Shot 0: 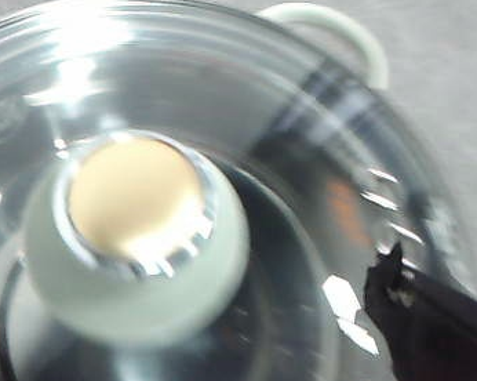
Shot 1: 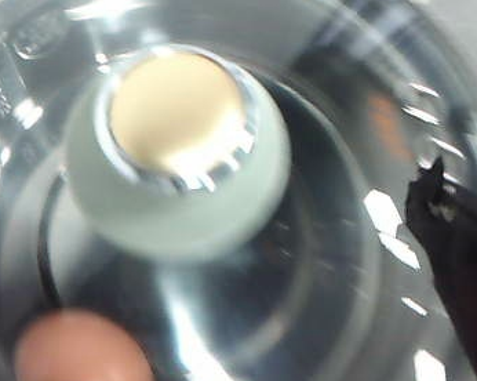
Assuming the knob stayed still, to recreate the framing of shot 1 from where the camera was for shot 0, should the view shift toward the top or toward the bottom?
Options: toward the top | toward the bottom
toward the bottom
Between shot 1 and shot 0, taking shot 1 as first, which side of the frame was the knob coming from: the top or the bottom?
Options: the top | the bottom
the top
